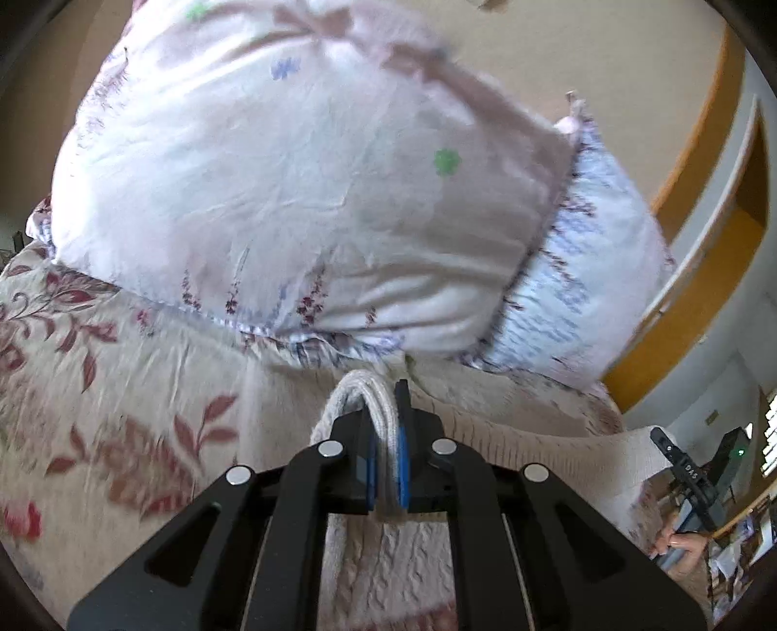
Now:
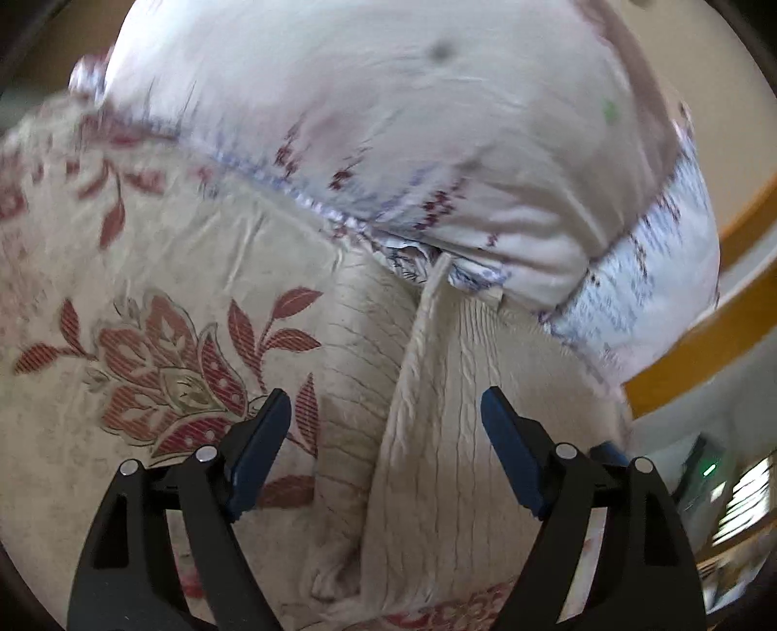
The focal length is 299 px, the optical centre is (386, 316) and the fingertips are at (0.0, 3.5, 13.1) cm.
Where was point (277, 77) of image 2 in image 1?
[161, 244]
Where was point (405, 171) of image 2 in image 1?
[272, 290]
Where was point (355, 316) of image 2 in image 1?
[253, 412]
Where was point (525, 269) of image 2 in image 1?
[417, 329]
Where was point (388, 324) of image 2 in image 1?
[281, 410]
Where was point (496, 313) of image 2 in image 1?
[406, 370]
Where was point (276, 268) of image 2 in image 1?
[202, 383]
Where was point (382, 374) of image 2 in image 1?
[280, 451]
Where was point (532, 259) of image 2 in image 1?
[419, 320]
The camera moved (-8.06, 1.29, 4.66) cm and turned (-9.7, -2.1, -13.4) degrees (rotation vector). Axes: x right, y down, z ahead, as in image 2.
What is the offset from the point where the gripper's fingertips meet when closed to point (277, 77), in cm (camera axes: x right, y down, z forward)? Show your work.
Match in image 1: (161, 244)
Lens distortion: too large to triangulate
Depth by eye ~ 11.2 cm
Right of the camera ~ -5.8 cm
Down from the camera ~ -12.7 cm
From the fingertips = (right, down, depth) - fingertips = (-5.8, -12.7, 11.2) - (0.0, 3.5, 13.1) = (-5.8, -16.2, -1.9) cm
Between the fingers? no
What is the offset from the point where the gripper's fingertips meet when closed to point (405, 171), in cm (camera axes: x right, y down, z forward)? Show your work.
Match in image 1: (272, 290)
Lens distortion: too large to triangulate
Depth by eye ~ 16.6 cm
Right of the camera ~ 1.1 cm
Down from the camera ~ -8.8 cm
From the fingertips = (right, down, depth) - fingertips = (1.1, -8.8, 16.6) - (0.0, 3.5, 13.1) = (1.1, -12.3, 3.5) cm
Between the fingers? no
